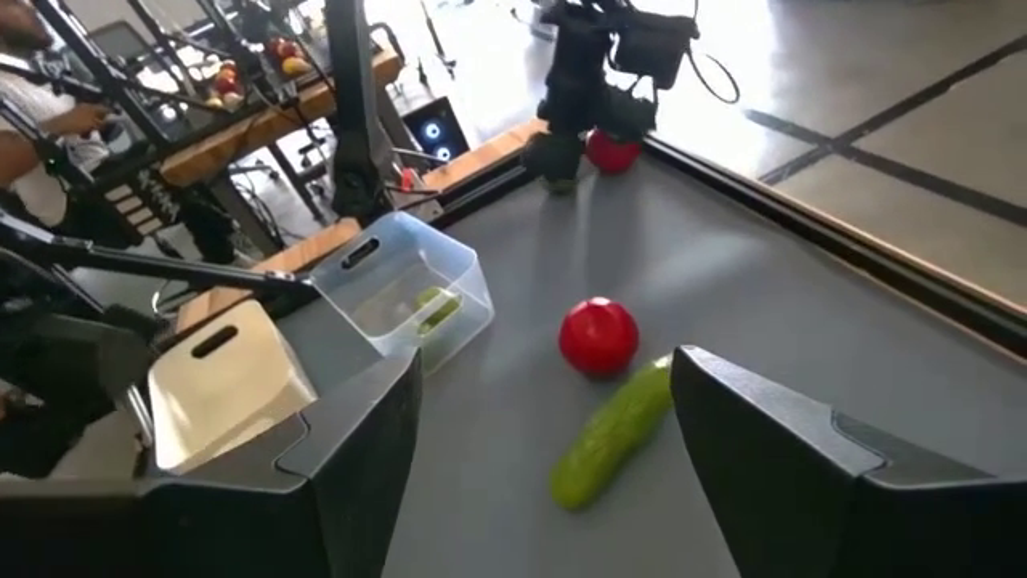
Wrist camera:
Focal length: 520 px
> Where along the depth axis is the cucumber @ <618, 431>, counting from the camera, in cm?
approx. 39.4 cm
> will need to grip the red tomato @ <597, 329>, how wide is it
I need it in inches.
approx. 2.6 in
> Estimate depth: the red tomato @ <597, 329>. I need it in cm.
approx. 44.7 cm
